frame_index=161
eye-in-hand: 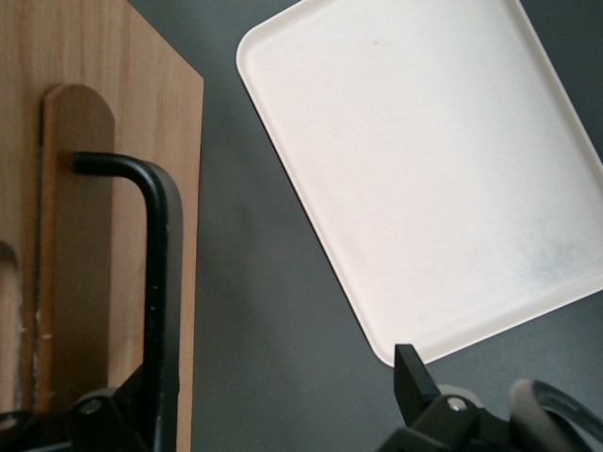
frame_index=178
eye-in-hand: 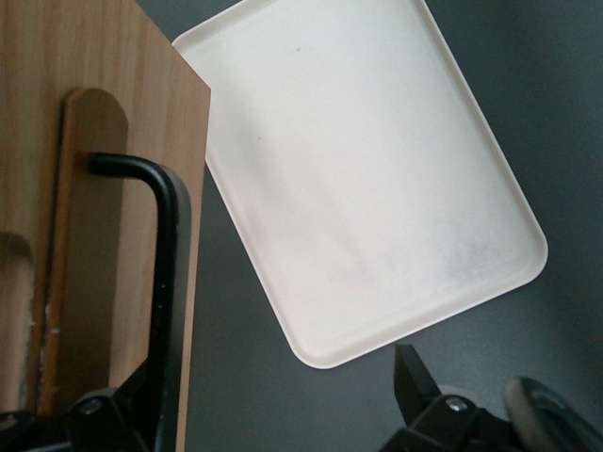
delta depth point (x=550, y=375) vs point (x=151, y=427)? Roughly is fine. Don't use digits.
Nine inches
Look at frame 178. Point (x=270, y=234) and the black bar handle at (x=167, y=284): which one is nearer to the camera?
The black bar handle at (x=167, y=284)
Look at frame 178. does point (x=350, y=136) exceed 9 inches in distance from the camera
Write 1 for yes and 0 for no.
1
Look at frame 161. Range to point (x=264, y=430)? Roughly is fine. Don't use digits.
Fifteen inches
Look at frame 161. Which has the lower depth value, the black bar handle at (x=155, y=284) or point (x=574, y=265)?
The black bar handle at (x=155, y=284)
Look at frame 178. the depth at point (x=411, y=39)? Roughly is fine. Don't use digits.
Fourteen inches
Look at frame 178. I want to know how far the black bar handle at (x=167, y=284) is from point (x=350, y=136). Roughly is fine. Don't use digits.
Twelve inches
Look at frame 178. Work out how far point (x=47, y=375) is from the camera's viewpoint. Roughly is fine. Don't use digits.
Four inches
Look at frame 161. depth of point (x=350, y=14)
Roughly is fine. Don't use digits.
Fourteen inches
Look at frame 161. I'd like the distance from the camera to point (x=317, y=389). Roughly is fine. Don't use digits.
Fifteen inches
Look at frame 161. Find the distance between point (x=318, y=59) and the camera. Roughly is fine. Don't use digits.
Fourteen inches
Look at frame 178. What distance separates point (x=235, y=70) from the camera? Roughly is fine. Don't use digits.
Fifteen inches
